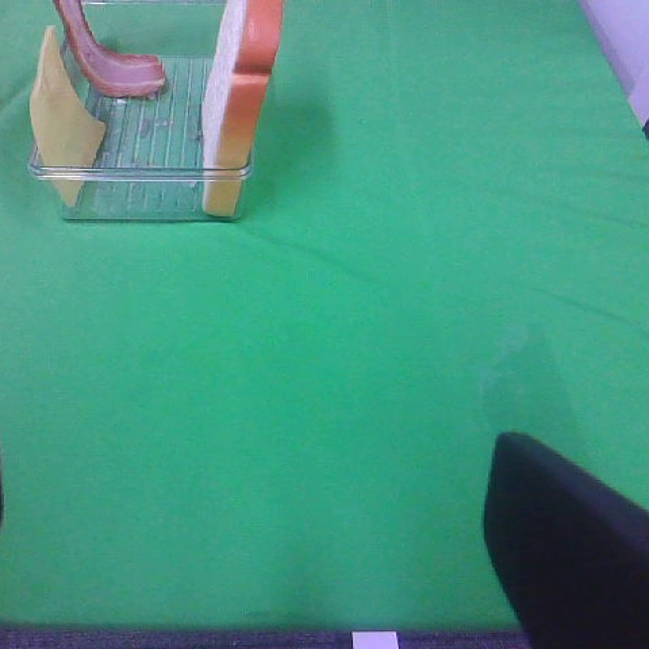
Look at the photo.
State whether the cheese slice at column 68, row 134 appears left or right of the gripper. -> left
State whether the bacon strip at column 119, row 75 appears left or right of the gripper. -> left
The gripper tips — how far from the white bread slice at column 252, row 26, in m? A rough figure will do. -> approx. 0.28 m
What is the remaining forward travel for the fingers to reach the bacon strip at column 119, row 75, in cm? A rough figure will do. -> approx. 43 cm
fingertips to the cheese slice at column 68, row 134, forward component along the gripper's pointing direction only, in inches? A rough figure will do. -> approx. 14 in
